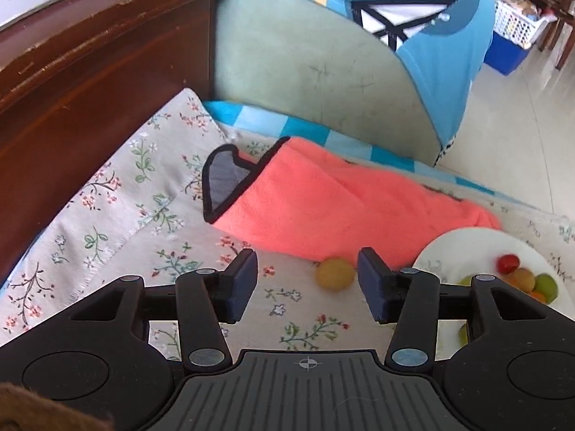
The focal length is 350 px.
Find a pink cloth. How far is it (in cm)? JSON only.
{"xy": [346, 204], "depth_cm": 30.6}
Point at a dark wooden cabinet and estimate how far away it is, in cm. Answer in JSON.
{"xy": [53, 75], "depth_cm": 18.3}
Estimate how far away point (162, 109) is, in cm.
34.1
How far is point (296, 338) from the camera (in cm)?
23.9
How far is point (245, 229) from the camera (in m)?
0.277
